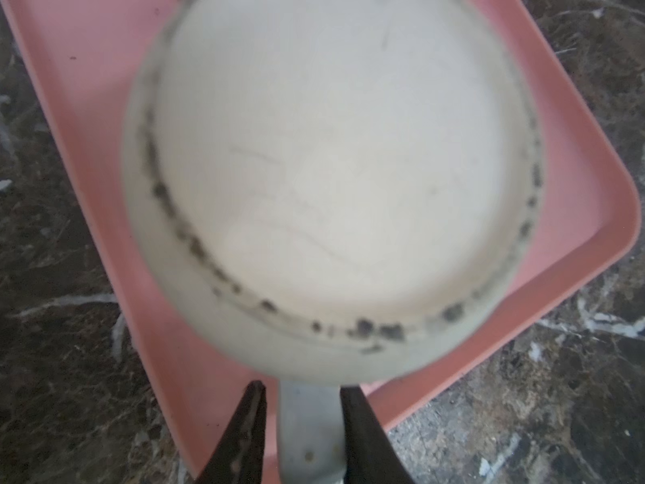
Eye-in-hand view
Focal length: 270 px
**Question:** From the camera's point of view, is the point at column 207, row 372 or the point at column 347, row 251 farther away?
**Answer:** The point at column 207, row 372.

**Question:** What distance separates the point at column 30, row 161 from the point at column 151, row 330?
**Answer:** 0.097 meters.

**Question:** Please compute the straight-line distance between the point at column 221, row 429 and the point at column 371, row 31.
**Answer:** 0.139 meters.

